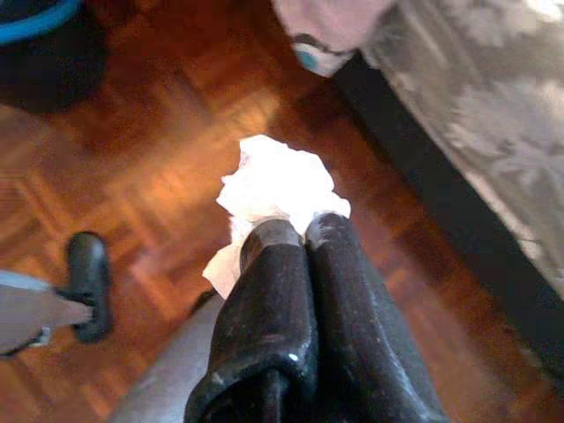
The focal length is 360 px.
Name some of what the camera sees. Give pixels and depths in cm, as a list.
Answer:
- parquet floor (159, 175): 67.7 cm

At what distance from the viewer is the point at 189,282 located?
2.246ft

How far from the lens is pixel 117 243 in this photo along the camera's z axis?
67.3 cm

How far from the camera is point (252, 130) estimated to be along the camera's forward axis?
682 millimetres

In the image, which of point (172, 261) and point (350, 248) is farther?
point (172, 261)

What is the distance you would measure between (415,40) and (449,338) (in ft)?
2.066

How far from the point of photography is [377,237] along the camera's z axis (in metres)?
0.700

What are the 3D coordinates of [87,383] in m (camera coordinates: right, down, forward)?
(-0.370, 0.336, 0.681)

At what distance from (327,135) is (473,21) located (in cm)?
41.1

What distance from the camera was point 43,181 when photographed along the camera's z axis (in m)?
0.669

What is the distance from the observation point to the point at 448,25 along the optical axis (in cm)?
30.2

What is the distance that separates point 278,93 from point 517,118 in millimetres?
453

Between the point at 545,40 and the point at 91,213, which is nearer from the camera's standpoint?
the point at 545,40

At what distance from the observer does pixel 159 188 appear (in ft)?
2.223

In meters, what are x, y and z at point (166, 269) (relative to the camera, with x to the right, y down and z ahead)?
(-0.218, 0.114, 0.679)

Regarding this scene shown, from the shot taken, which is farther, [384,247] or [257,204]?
[384,247]

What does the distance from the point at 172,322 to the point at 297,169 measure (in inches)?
26.05

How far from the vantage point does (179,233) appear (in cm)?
67.8
